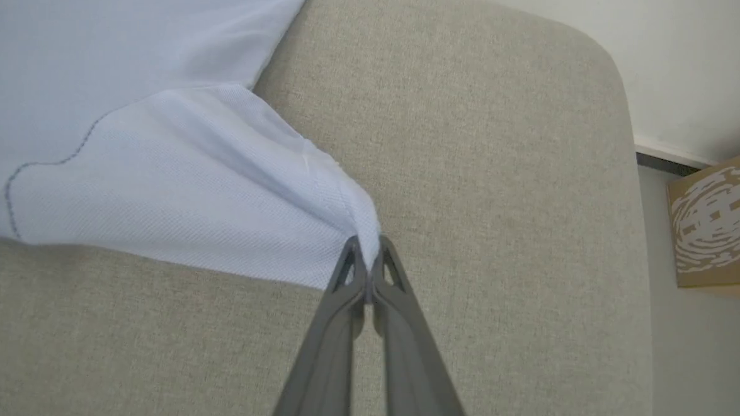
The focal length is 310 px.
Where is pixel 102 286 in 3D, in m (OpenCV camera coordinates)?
(-0.171, 0.050, 0.193)

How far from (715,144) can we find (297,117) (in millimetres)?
828

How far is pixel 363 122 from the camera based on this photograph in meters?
0.243

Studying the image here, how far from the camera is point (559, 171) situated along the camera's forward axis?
0.257 m

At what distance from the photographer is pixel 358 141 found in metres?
0.237

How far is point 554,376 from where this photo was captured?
0.211m

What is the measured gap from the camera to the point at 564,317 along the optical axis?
223 millimetres

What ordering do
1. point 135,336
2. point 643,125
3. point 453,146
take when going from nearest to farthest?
point 135,336
point 453,146
point 643,125

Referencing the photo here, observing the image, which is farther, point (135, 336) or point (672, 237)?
point (672, 237)

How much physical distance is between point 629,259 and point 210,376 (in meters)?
0.321

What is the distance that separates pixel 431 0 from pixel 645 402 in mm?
393

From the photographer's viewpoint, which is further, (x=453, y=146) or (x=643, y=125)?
(x=643, y=125)

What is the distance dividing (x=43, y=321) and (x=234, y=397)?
131 mm

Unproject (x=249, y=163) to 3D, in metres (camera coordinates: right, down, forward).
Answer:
(-0.063, -0.023, 0.162)

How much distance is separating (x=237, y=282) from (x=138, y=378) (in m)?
0.081

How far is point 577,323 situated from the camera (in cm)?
22.4

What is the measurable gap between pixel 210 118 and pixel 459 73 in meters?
0.211

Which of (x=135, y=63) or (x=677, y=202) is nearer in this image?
(x=135, y=63)

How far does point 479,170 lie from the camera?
0.245m

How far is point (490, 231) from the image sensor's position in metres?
0.231

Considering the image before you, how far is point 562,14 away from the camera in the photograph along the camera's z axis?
43.1cm

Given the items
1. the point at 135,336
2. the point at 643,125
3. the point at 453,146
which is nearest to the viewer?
the point at 135,336

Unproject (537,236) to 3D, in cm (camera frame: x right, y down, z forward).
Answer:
(12.8, 2.2, 23.7)
